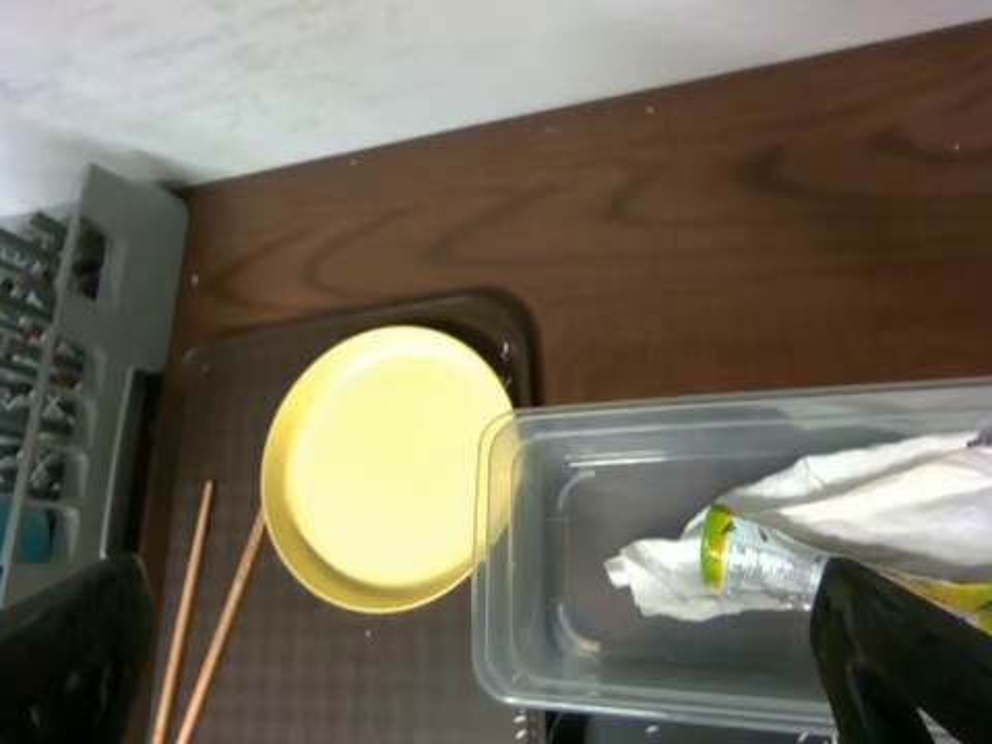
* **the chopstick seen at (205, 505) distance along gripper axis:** 33.3cm
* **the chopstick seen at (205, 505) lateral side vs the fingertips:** left
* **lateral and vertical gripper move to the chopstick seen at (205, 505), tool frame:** left: 19.9cm / down: 22.4cm
